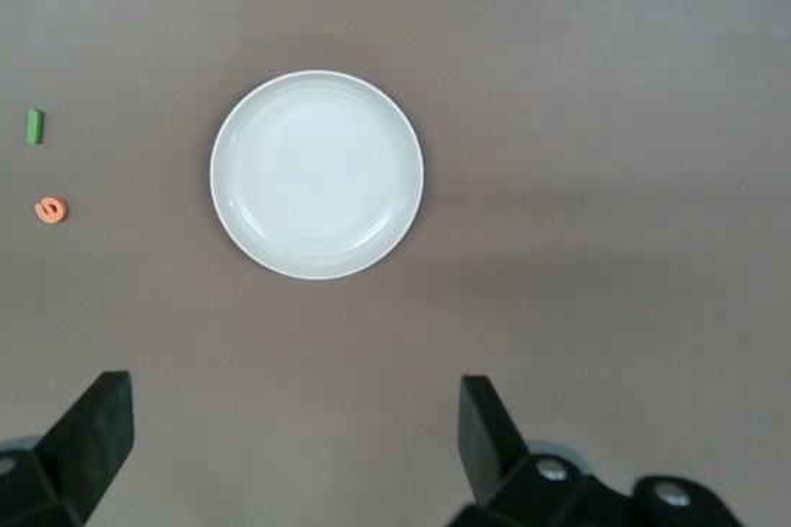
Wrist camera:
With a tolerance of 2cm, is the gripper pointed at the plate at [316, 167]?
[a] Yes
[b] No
[b]
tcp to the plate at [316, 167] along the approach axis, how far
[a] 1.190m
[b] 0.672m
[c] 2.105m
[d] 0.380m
[d]
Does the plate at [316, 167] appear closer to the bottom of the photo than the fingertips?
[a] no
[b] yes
[a]
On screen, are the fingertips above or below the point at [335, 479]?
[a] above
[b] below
[a]
